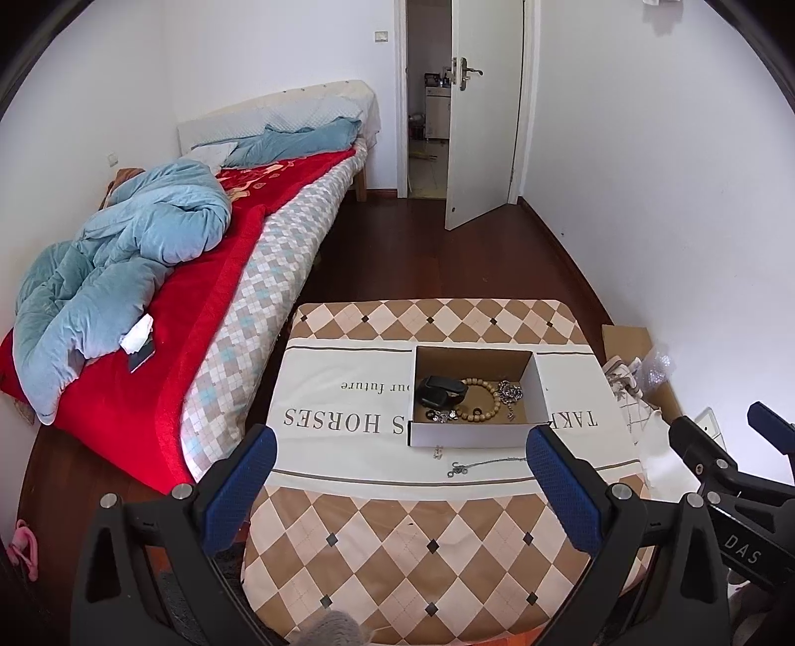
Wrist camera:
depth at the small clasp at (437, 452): 0.388m
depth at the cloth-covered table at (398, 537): 0.310m
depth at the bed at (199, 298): 0.548m
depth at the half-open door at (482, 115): 1.389m
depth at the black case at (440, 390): 0.407m
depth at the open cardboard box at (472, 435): 0.361m
